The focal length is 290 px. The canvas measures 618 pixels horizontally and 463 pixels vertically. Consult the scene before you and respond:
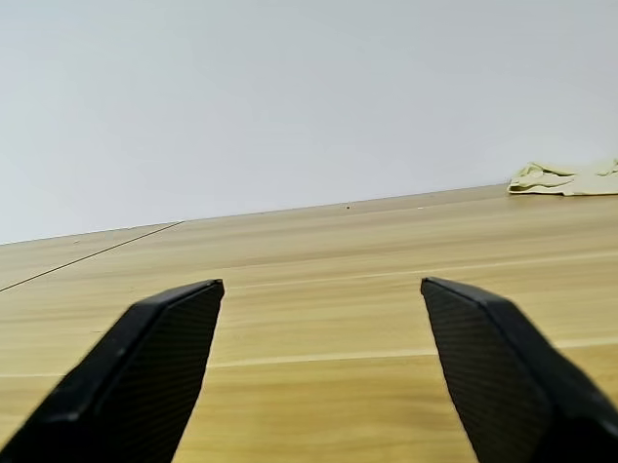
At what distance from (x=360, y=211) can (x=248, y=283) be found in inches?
12.53

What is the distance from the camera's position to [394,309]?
0.735 feet

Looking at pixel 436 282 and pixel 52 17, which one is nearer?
pixel 436 282

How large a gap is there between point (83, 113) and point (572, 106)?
0.943m

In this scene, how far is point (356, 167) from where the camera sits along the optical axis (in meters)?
0.615

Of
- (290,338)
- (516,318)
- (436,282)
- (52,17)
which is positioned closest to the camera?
(516,318)

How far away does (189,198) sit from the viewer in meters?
0.660

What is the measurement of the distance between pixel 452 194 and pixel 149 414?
2.050 ft

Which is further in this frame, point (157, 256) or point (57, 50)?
point (57, 50)

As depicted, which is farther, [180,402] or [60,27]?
[60,27]

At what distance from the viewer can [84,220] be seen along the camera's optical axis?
68.7 centimetres

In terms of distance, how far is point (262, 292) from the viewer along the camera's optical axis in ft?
0.915

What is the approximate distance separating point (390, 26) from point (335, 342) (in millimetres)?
568

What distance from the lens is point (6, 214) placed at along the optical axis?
0.689 m

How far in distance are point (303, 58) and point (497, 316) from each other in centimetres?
60.7

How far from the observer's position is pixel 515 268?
0.849ft

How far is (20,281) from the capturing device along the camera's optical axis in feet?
1.343

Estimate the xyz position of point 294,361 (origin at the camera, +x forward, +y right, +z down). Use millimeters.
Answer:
(176, -9, 80)

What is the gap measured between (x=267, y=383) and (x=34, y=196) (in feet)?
2.615

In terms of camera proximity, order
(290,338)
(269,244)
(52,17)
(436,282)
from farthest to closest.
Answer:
1. (52,17)
2. (269,244)
3. (290,338)
4. (436,282)

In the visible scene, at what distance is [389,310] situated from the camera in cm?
22.3

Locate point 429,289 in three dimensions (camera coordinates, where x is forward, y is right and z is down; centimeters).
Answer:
(9.3, 3.9, 1.9)

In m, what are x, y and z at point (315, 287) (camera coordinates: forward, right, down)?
(0.277, 0.007, 0.053)
